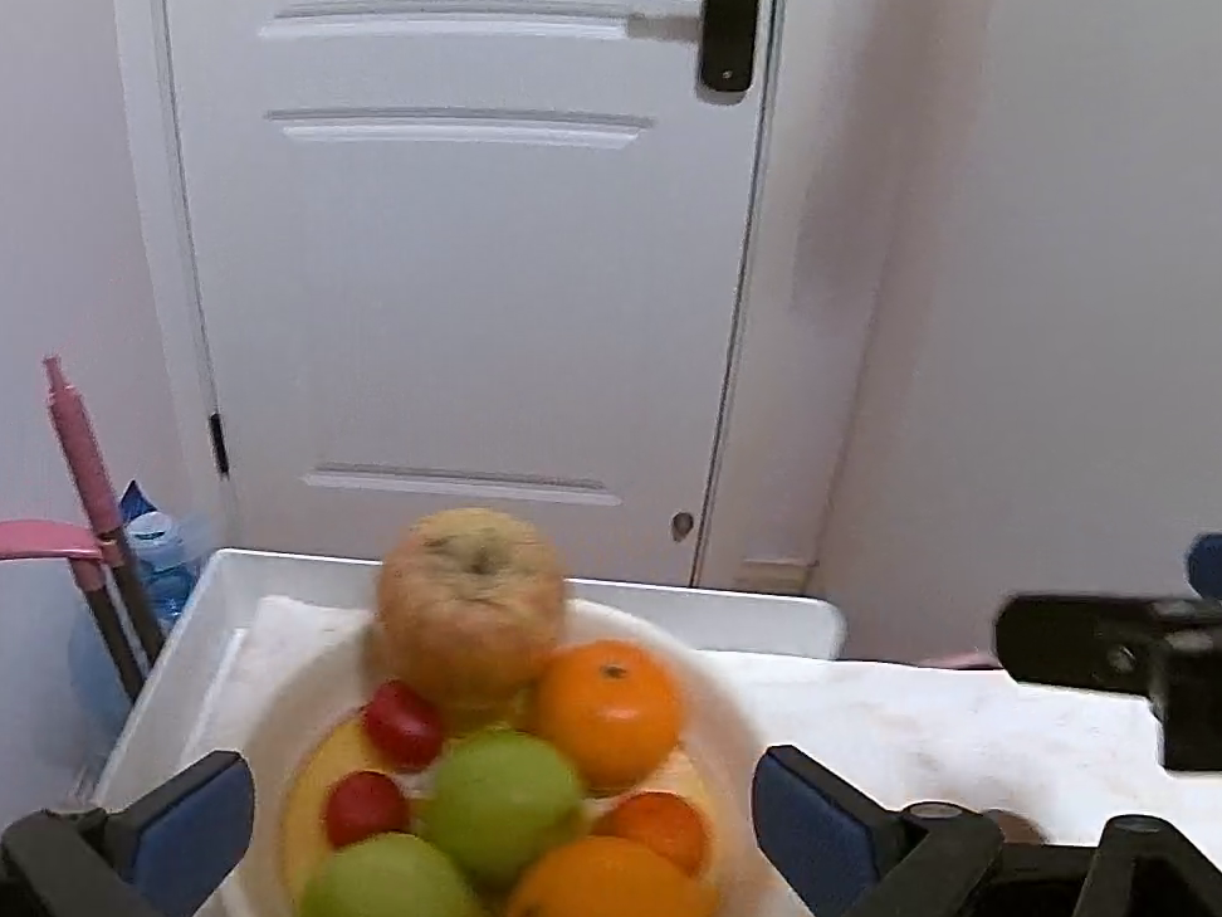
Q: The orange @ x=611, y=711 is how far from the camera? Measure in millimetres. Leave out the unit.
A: 323
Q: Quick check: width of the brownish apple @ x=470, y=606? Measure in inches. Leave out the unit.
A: 2.5
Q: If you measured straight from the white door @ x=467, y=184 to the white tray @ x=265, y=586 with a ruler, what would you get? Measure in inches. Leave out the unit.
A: 34.3
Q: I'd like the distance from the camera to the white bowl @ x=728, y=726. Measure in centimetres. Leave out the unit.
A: 34.3
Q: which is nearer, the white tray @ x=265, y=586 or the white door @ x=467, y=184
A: white tray
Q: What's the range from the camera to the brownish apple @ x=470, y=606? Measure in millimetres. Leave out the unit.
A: 309
